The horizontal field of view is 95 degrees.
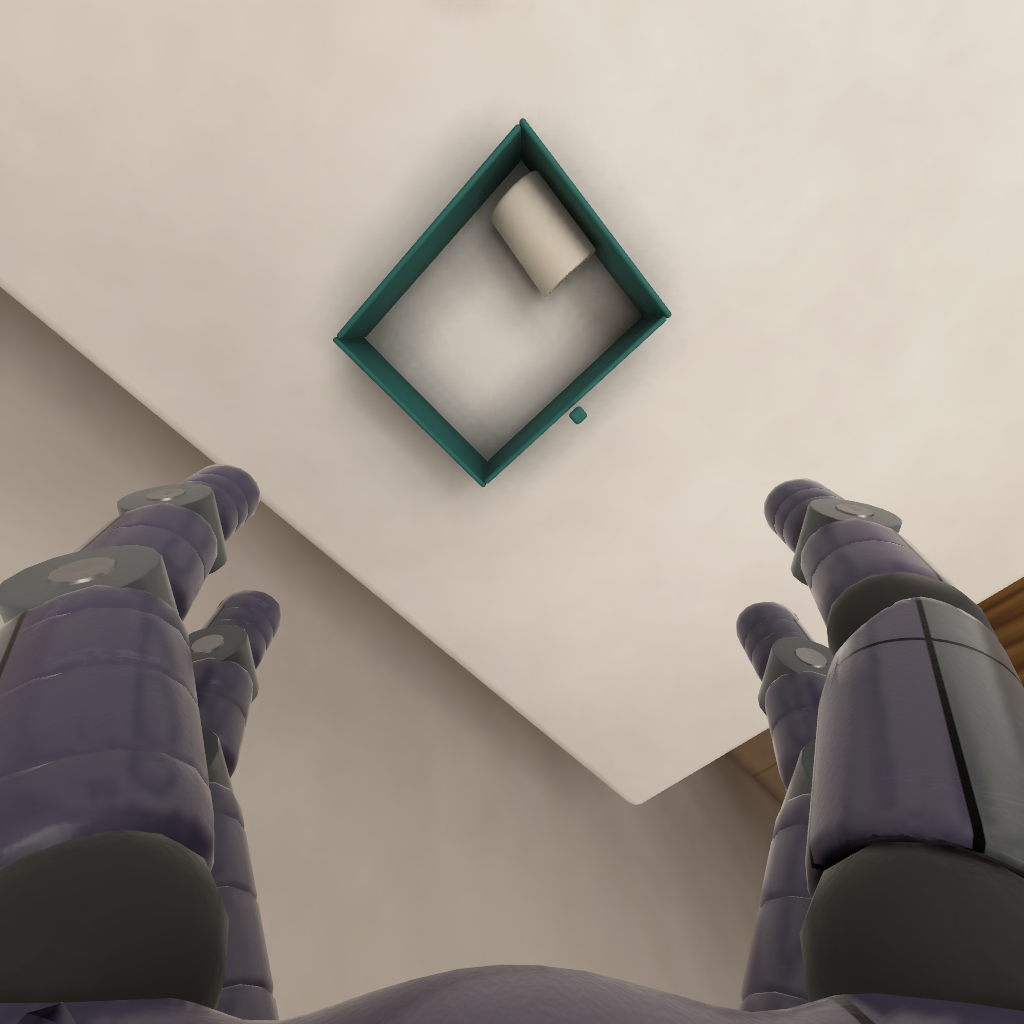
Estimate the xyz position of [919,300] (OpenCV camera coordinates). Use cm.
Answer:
(29.8, -15.5, 34.0)

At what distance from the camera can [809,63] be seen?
29.1 centimetres

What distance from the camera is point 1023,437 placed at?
0.38 m

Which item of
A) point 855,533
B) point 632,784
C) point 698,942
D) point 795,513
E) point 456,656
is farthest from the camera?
point 698,942

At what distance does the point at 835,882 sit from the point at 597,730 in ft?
1.65

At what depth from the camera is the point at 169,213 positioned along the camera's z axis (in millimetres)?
323

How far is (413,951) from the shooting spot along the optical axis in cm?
38.2

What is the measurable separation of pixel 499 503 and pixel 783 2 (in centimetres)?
36.7

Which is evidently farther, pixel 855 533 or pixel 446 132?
pixel 446 132

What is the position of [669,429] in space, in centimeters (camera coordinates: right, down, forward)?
(12.8, -6.7, 37.7)

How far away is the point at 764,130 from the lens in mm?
304

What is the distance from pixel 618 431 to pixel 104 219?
399 mm

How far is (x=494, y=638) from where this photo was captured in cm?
45.4

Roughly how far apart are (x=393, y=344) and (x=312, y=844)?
0.41m

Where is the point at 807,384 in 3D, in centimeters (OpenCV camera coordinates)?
(23.1, -9.9, 36.3)

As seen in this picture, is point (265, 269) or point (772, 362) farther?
point (772, 362)

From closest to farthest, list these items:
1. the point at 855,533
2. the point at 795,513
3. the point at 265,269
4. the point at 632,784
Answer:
1. the point at 855,533
2. the point at 795,513
3. the point at 265,269
4. the point at 632,784

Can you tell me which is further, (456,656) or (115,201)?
(456,656)

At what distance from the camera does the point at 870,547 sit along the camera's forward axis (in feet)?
0.31

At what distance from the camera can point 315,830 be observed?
15.23 inches

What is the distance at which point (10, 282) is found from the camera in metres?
0.34

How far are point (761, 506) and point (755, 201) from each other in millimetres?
229

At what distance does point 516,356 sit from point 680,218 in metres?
0.14
